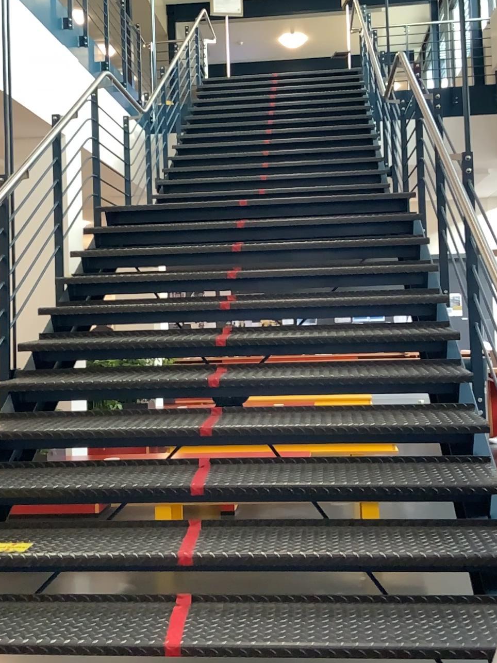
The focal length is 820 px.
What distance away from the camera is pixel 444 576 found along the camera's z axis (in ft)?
9.14

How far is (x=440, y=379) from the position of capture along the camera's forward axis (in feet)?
12.6

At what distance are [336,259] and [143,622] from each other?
271 centimetres

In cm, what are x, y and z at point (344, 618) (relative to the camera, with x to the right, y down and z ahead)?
(29, 87, 258)

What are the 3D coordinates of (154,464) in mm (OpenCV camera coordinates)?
(-381, 536, 3400)

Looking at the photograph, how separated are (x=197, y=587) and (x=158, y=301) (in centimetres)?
213

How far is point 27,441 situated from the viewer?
11.6 ft

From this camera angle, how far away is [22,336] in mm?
4333

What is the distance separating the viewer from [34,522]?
3147 mm

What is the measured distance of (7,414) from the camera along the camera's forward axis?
373 cm

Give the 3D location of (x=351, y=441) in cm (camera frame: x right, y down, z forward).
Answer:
(42, 45, 343)

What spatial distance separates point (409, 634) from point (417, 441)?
40.2 inches

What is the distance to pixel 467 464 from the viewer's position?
3.22 m

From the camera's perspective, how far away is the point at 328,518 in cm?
304

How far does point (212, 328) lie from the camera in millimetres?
4334

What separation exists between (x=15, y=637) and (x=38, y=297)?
2324mm

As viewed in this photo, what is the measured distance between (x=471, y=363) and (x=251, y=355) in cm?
105
